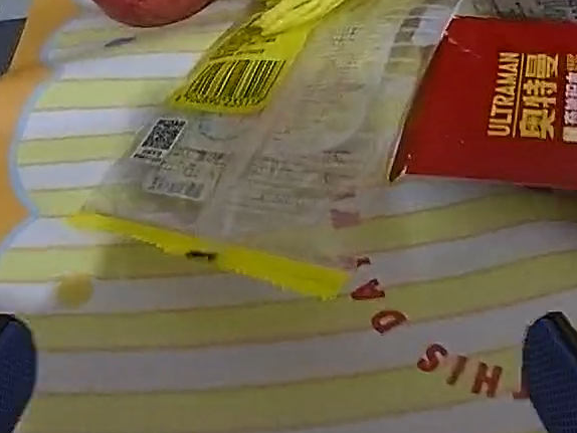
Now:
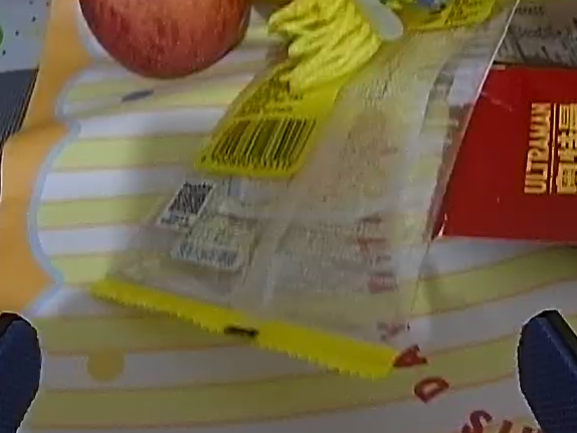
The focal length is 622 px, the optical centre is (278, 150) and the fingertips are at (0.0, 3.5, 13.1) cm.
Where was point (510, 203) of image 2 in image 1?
[473, 145]
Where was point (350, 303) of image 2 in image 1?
[311, 235]
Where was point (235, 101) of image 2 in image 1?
[212, 46]
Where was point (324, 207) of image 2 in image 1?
[289, 141]
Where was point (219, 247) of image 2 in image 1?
[188, 180]
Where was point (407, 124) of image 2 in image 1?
[372, 62]
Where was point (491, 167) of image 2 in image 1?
[455, 109]
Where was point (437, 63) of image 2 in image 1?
[405, 8]
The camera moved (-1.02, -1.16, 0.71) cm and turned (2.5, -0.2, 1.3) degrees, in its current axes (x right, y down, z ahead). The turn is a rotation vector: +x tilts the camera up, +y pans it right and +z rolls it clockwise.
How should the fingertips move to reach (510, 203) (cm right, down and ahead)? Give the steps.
In image 1: (473, 145)
Lens distortion: too large to triangulate
Depth by eye ≈ 19.2 cm
Right of the camera ≈ 7.6 cm
Down from the camera ≈ 1.7 cm
From the fingertips = (right, down, depth) - fingertips = (7.6, 1.7, 19.2) - (0.0, 3.5, 13.1) = (7.6, -1.8, 6.1) cm
Between the fingers? no
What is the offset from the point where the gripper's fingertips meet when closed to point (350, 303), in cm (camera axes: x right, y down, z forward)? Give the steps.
In image 1: (311, 235)
Lens distortion: too large to triangulate
Depth by eye ≈ 18.6 cm
Right of the camera = (x - centre x) * depth / focal length = (350 - 278) * 18.6 / 622 = 2.2 cm
Down from the camera = (y - centre y) * depth / focal length = (303 - 150) * 18.6 / 622 = 4.6 cm
From the fingertips = (right, down, depth) - fingertips = (2.2, 4.6, 18.6) - (0.0, 3.5, 13.1) = (2.2, 1.1, 5.5) cm
Between the fingers? no
